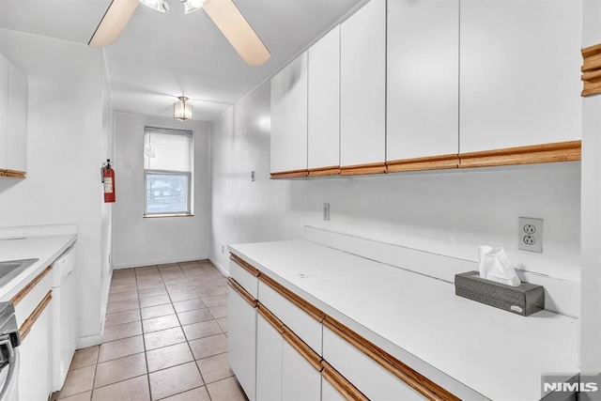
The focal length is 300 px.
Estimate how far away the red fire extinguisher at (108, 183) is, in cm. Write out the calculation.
Edge pixels: (107, 158), (109, 203)
Physical span: about 39.5 cm
Span in pixels = sqrt((109 - 107)^2 + (203 - 158)^2) = 45 px
Distance from the camera = focal length * physical span / span in pixels = 300 * 39.5 / 45 = 263.3 cm
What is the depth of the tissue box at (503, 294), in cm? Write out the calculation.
Edge pixels: (453, 282), (544, 302)
Physical span: about 31.8 cm
Span in pixels = sqrt((544 - 453)^2 + (302 - 282)^2) = 93 px
Distance from the camera = focal length * physical span / span in pixels = 300 * 31.8 / 93 = 102.6 cm
